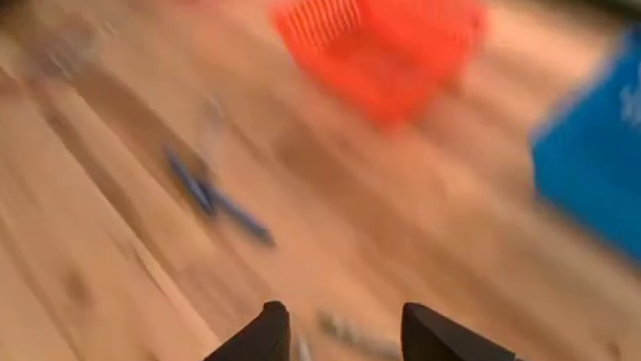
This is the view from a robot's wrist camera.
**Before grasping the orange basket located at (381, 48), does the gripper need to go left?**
nope

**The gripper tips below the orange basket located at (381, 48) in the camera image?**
yep

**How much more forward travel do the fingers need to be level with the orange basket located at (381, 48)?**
roughly 340 mm

